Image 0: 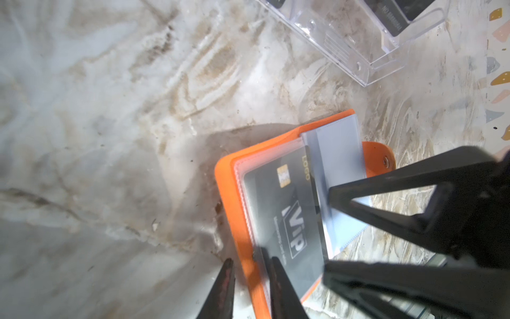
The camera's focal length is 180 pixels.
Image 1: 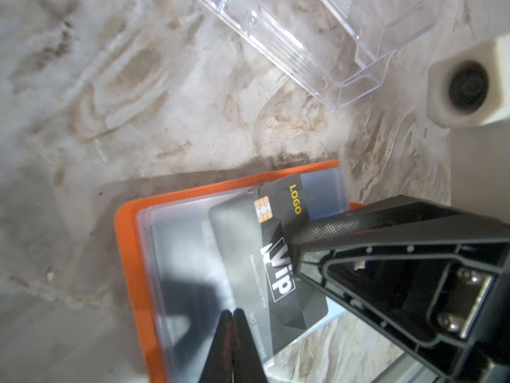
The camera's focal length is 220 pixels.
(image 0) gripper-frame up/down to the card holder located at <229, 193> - Up: 3.8 cm.
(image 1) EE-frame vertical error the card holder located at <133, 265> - Up: 2.2 cm.
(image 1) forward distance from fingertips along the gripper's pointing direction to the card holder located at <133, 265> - 1.1 cm.
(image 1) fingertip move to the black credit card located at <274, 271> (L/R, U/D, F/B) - Right: 2.4 cm / up: 0.5 cm / forward: 2.6 cm.
